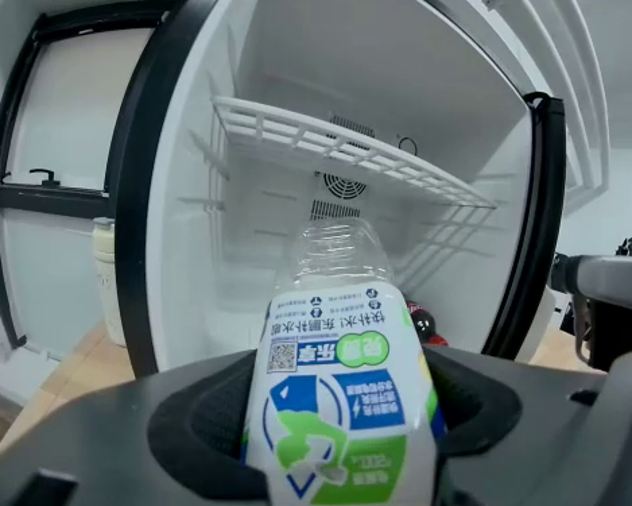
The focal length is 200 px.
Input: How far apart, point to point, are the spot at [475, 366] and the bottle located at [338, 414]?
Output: Approximately 5.7 centimeters.
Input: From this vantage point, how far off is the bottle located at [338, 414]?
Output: Approximately 6.1 centimeters.
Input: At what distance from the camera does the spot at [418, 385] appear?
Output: Approximately 6.1 centimeters.
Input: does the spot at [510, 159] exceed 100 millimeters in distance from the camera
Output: Yes.
